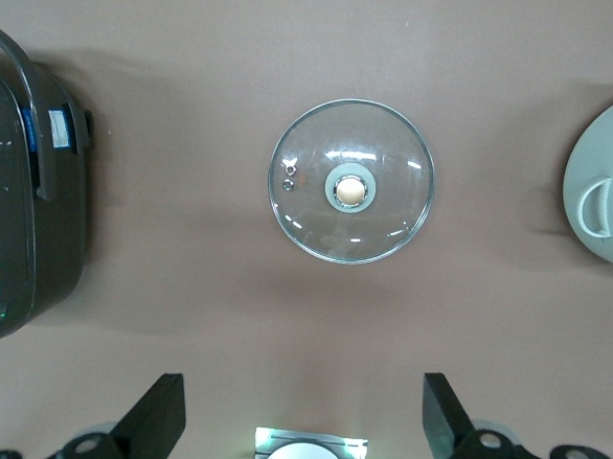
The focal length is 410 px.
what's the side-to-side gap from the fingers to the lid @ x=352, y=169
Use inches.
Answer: 1.6 inches to the right
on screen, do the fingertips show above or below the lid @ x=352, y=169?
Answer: below
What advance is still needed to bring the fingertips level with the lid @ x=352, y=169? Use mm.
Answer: 418 millimetres
